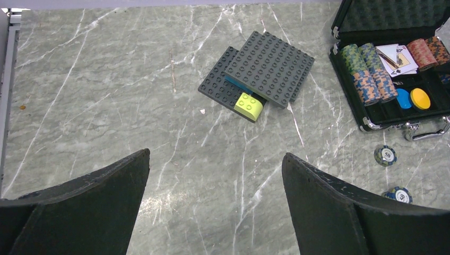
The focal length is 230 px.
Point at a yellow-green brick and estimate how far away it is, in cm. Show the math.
Location: (247, 106)
Endpoints: (237, 100), (259, 113)
Size in pixels = √((259 - 237)² + (113 - 100)²) = 26 px
True size ≈ 4.8 cm
Depth = focal length × true size / size in pixels = 230 × 4.8 / 26 = 42.5 cm
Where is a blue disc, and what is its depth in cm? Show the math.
Location: (404, 95)
Endpoints: (401, 89), (405, 109)
Size in pixels = √((405 - 401)² + (109 - 89)²) = 20 px
True size ≈ 4.7 cm
Depth = focal length × true size / size in pixels = 230 × 4.7 / 20 = 54.0 cm
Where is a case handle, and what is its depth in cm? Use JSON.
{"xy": [411, 136], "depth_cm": 47.9}
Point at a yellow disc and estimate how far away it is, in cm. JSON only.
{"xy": [419, 96], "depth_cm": 50.1}
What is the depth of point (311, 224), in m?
0.098
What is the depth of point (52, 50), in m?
0.439
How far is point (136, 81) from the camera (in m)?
0.441
